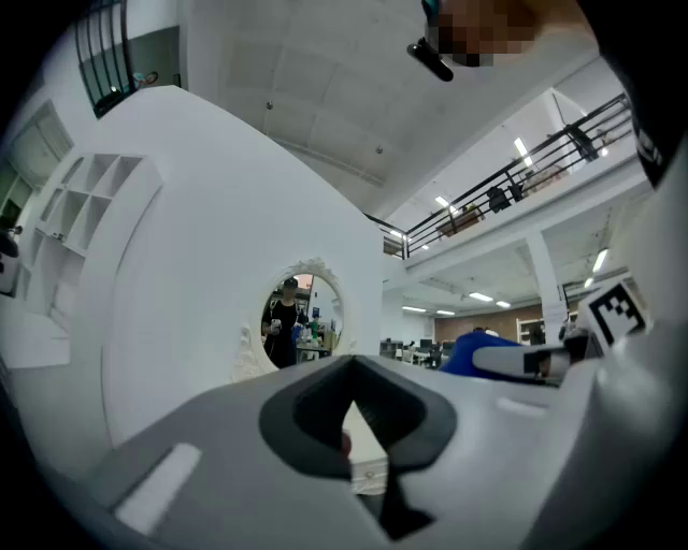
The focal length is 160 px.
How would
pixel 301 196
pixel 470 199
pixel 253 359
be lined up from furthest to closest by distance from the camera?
1. pixel 470 199
2. pixel 301 196
3. pixel 253 359

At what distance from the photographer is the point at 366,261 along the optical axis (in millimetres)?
1154

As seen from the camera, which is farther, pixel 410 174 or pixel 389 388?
pixel 410 174

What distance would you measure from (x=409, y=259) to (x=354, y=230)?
245.3cm

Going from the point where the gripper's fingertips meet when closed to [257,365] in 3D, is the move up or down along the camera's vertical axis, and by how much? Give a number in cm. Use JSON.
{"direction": "down", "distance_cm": 38.9}

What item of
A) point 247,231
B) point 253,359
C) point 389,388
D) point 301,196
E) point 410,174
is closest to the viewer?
point 389,388

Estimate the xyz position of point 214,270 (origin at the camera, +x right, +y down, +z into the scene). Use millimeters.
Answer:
(-711, -26, 725)

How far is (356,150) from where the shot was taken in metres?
3.691

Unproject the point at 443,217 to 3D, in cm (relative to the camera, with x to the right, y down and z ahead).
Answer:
(196.5, -118.4, 295.7)

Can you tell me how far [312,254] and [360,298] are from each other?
1.370 ft

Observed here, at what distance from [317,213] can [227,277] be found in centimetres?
71.4

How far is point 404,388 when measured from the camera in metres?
0.064

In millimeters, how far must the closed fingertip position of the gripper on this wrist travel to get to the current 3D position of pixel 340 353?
858

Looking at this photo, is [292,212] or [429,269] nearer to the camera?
[292,212]

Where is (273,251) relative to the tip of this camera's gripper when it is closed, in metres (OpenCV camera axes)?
(-0.441, -0.188, 0.784)

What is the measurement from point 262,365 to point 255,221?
814 mm

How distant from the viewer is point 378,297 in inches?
43.87

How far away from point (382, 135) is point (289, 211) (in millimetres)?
3920

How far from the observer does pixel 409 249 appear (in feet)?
12.235

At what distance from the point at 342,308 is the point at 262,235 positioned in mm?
648

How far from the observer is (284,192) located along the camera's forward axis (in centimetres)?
103.2

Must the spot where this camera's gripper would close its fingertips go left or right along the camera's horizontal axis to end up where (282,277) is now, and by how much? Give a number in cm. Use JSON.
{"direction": "left", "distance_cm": 35.6}

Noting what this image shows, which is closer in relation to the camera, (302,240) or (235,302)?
(235,302)

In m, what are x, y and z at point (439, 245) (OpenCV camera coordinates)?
(1.627, -0.527, 2.649)

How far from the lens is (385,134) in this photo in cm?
317.7

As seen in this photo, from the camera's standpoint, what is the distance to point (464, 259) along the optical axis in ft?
7.364

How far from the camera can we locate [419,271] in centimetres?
307.1
